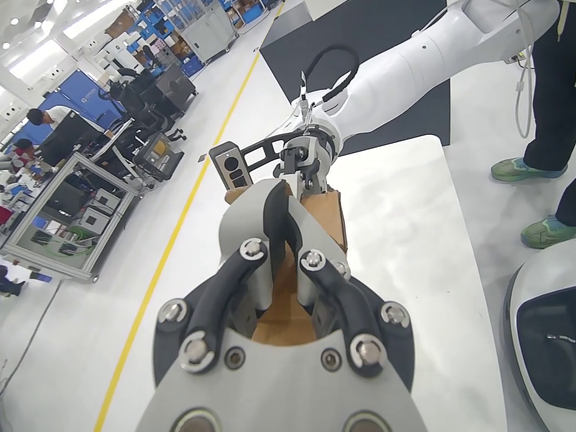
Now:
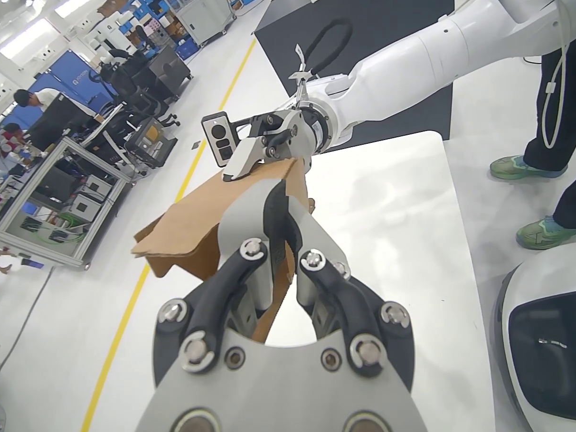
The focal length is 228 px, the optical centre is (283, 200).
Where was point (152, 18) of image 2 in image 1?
[158, 38]
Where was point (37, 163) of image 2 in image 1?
[48, 178]
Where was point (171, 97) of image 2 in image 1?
[177, 113]
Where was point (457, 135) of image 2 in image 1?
[457, 140]
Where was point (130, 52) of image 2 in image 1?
[138, 71]
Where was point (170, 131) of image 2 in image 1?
[176, 145]
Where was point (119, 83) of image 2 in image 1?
[128, 100]
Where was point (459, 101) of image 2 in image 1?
[458, 108]
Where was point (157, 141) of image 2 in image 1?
[164, 155]
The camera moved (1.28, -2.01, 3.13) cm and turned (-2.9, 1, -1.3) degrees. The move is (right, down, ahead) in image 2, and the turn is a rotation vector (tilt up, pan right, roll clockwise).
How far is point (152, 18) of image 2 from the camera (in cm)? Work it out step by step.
Same point in image 1: (158, 38)
Lens distortion: too large to triangulate
Depth ≈ 631.8 cm
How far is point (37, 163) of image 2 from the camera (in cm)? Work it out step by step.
Same point in image 1: (48, 178)
Lens distortion: too large to triangulate
Depth ≈ 235.3 cm
